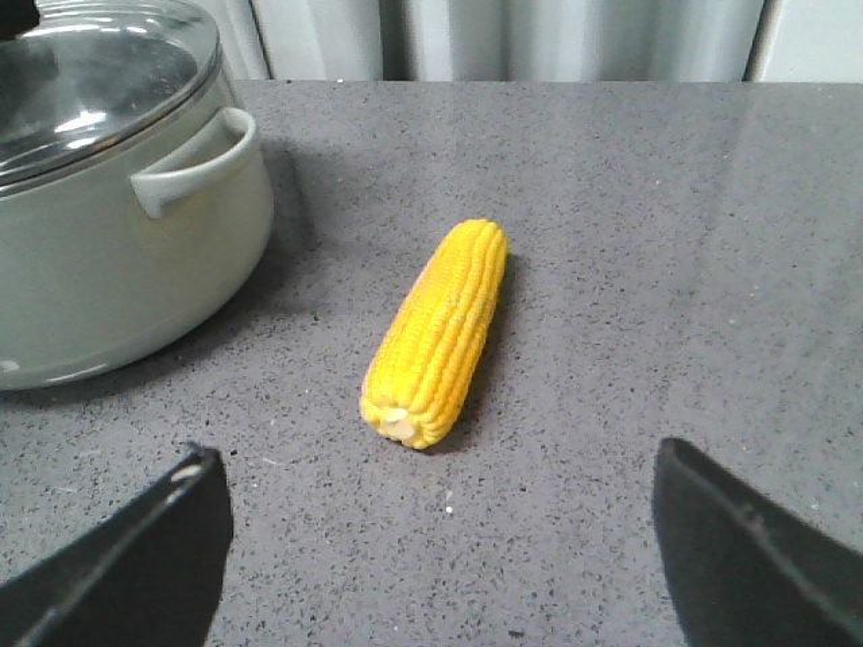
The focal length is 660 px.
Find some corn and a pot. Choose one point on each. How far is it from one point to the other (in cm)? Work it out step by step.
Corn: at (424, 364), depth ~ 31.5 cm
Pot: at (136, 192), depth ~ 30.2 cm
Difference in the image plane ~ 15.3 cm
Depth difference = 31.5 - 30.2 = 1.3 cm
Straight-line distance = sqrt(difference in the image plane**2 + depth difference**2) = sqrt(15.3**2 + 1.3**2) = 15.4 cm
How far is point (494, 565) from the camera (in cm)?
29.0
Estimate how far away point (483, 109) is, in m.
0.583
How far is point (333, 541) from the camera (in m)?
0.303
